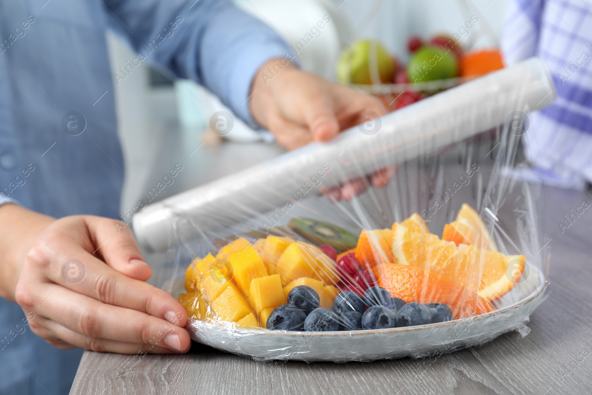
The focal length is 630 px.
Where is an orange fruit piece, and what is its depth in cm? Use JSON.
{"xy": [430, 290], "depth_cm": 35.5}
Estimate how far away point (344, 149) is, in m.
0.543
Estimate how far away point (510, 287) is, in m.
0.362
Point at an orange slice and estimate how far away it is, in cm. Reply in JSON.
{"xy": [458, 258], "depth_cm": 37.9}
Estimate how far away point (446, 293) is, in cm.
35.5
